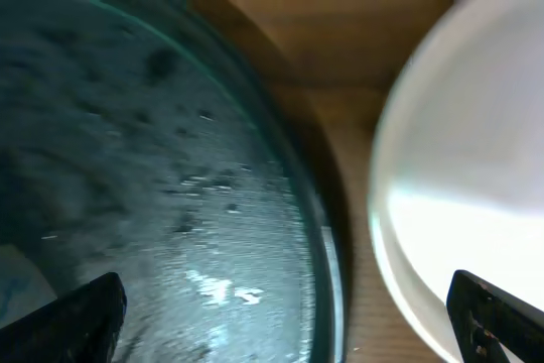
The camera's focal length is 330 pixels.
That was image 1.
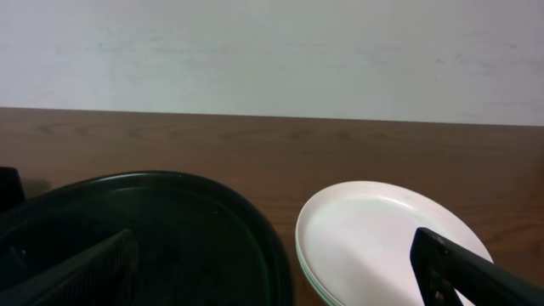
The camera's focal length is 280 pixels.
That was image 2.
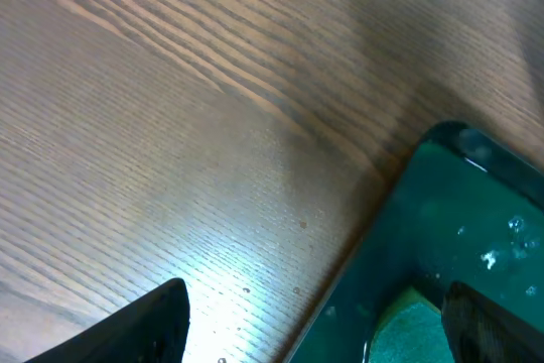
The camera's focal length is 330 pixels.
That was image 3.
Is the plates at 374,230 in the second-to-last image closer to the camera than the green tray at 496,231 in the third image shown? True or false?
False.

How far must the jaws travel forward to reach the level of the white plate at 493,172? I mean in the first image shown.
About 6.6 cm.

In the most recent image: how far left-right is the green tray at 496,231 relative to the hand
14.0 cm right.

